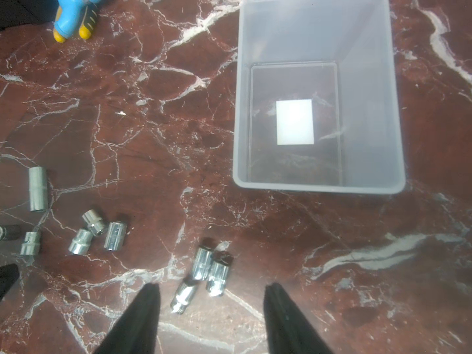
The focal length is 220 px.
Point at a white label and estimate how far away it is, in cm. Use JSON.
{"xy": [295, 128], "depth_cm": 22.9}
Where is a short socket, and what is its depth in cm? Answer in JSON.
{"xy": [118, 227], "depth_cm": 22.7}
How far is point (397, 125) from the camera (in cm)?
14.7
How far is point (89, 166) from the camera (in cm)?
26.3
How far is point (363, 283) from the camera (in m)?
0.196
